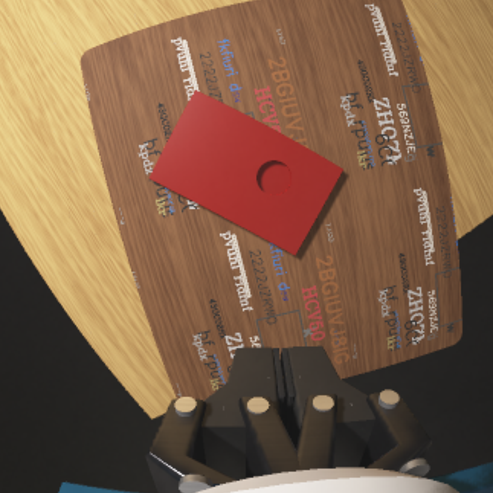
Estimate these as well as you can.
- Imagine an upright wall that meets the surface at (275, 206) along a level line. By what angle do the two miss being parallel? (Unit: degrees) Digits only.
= 90
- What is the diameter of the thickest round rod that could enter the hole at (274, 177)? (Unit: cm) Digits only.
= 3.4
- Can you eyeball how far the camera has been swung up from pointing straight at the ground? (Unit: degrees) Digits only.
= 10
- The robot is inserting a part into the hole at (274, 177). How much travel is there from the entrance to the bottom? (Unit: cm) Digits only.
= 0.7
